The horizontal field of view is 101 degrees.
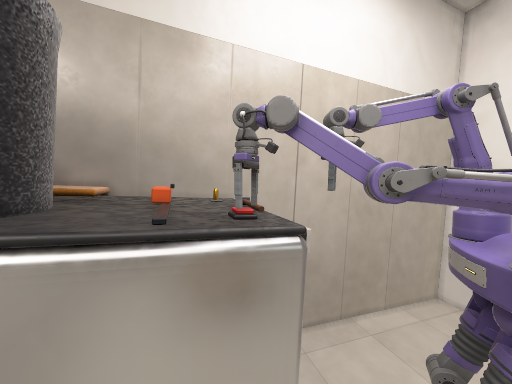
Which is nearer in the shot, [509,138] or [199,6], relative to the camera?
[509,138]

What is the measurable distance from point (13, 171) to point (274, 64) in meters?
1.33

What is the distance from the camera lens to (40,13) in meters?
0.51

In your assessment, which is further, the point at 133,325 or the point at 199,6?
the point at 199,6

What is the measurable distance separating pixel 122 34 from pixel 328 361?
2.12 metres

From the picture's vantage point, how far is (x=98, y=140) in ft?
3.44

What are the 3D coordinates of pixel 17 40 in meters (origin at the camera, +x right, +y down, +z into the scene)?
(-0.521, -0.331, 0.463)

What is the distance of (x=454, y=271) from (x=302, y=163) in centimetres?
95.4

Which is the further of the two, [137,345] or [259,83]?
[259,83]

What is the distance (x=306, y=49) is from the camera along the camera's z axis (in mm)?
1411

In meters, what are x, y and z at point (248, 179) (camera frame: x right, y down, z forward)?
(-0.047, -0.078, 1.330)

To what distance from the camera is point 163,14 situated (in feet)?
3.64

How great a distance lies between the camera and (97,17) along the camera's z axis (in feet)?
3.33

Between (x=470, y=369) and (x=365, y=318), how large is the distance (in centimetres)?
111.5

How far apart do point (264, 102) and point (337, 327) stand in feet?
5.52

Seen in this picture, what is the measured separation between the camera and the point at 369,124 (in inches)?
27.64

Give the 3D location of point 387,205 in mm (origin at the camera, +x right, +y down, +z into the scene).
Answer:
(1095, 112, 1766)

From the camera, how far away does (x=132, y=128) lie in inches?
43.08

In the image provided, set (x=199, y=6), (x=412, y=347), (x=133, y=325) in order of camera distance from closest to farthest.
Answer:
(x=133, y=325) → (x=199, y=6) → (x=412, y=347)

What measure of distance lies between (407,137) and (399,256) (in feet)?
3.38

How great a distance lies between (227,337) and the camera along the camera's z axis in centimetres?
47.5

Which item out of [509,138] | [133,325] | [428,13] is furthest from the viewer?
[428,13]

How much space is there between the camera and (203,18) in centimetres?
117.8
